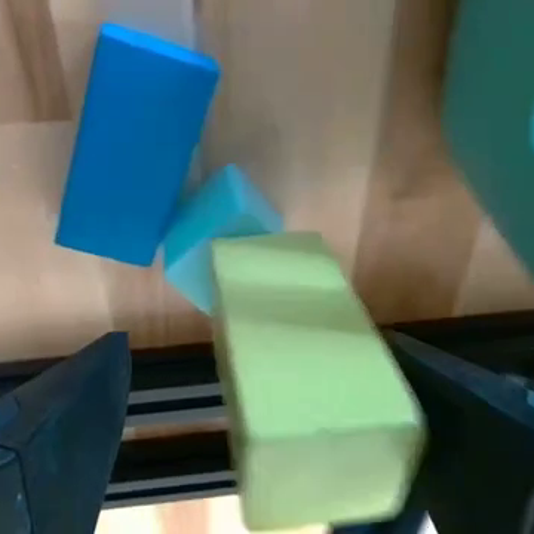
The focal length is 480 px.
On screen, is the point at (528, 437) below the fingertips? Yes
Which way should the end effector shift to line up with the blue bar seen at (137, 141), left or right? Left
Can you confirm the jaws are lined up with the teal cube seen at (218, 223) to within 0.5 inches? No
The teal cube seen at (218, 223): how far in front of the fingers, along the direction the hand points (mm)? 29 millimeters
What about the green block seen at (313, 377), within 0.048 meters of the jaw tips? Yes
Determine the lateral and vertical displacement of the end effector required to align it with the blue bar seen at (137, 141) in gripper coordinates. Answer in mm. 31 millimeters left, then 42 millimeters up
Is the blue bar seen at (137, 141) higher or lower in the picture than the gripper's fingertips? Higher
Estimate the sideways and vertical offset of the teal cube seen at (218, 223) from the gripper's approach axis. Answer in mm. 9 millimeters left, then 22 millimeters up
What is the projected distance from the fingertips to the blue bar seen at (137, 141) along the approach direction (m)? 0.037 meters
